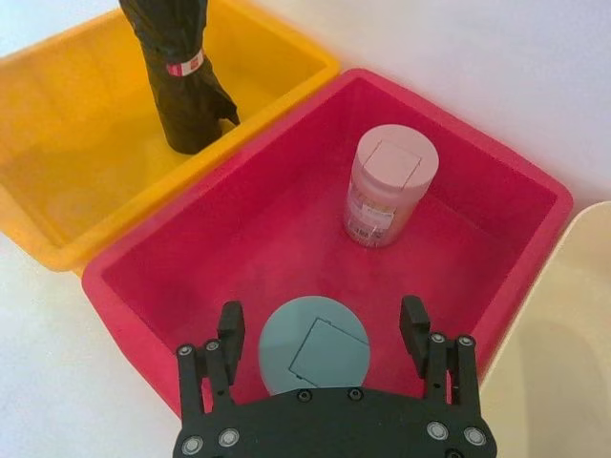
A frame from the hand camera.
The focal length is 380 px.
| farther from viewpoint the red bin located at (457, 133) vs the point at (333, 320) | the red bin located at (457, 133) |
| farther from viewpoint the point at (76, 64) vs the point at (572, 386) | the point at (76, 64) |
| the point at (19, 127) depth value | 29 cm |
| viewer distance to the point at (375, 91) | 28 cm |
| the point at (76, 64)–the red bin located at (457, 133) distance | 30 cm |
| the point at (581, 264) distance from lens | 27 cm |
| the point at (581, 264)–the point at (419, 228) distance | 12 cm |
